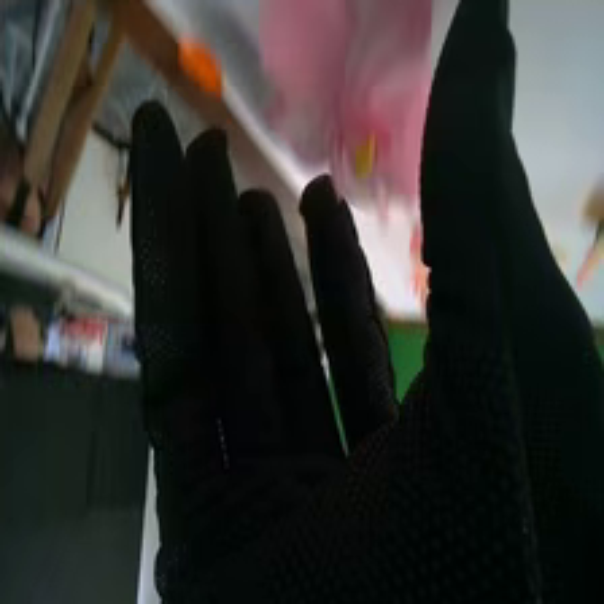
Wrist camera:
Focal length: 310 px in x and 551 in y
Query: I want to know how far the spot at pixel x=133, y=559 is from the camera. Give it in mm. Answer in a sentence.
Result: The distance between the lens and the spot at pixel x=133, y=559 is 666 mm.
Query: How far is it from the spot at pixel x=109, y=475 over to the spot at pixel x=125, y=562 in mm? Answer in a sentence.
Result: The real-world distance between the spot at pixel x=109, y=475 and the spot at pixel x=125, y=562 is approximately 115 mm.
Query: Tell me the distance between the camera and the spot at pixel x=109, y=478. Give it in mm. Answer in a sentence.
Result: Measured from the camera, the spot at pixel x=109, y=478 is 636 mm away.
